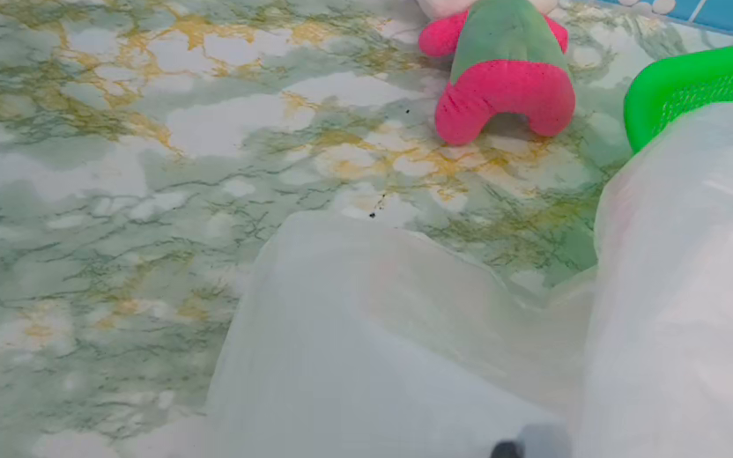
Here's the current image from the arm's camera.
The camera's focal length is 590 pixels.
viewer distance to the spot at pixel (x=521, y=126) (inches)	18.0
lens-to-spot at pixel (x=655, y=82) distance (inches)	14.3
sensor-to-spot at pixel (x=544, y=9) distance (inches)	17.3
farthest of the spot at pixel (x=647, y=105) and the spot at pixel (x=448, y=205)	spot at pixel (x=448, y=205)
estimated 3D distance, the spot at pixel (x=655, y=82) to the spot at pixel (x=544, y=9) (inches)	4.6
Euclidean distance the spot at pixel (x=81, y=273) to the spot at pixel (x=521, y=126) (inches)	11.8
